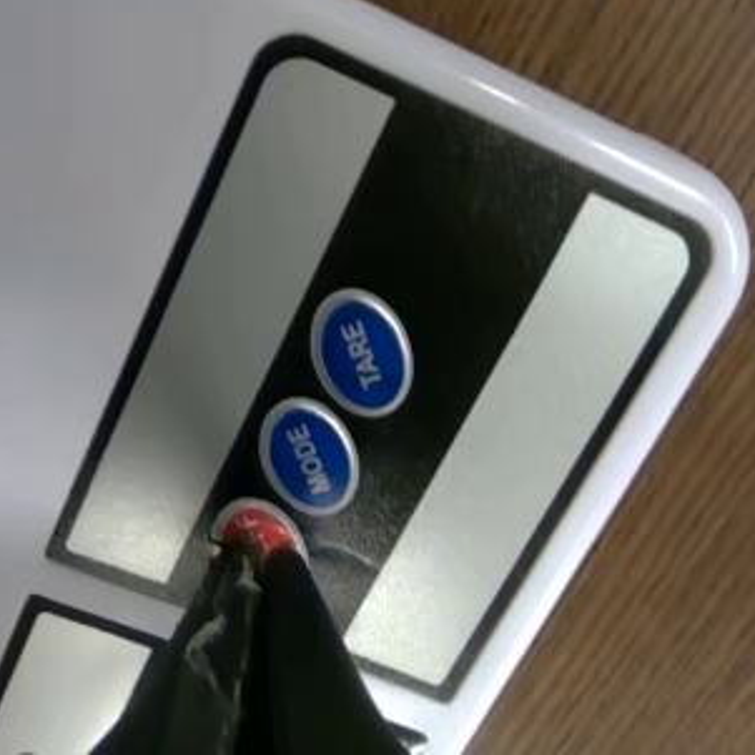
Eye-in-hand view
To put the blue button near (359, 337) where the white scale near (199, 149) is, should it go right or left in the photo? left
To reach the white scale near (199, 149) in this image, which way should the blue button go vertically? up
